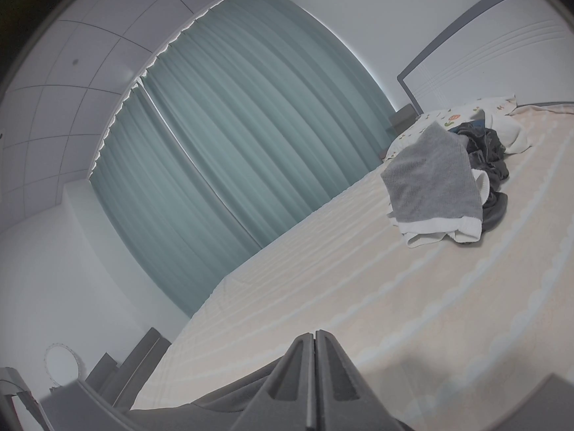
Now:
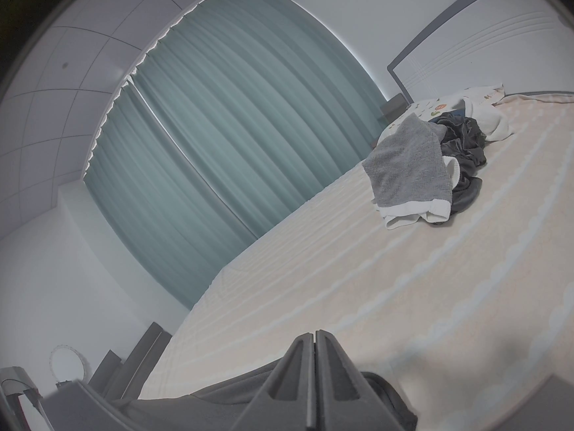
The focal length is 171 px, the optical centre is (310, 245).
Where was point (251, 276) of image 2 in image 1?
[254, 290]
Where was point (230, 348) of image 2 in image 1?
[230, 371]
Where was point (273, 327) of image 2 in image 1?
[279, 353]
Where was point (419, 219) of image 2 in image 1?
[445, 237]
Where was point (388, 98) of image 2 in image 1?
[397, 109]
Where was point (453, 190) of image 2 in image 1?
[483, 207]
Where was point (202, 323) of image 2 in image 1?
[201, 335]
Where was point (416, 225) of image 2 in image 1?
[441, 243]
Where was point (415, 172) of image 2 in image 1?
[441, 185]
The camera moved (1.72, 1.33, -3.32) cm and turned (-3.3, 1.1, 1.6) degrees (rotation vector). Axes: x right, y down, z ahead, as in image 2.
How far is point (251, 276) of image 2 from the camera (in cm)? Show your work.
In image 1: (254, 290)
Lens distortion: small
Corrected for the turn = (254, 290) rotated by (3.3, -1.1, -1.6) degrees = (252, 281)
Disparity in y = 281 − 276 = 5 px, too small to triangulate
Depth ≈ 63.8 cm
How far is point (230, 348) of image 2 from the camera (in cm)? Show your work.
In image 1: (230, 371)
Lens distortion: too large to triangulate
Depth ≈ 32.5 cm
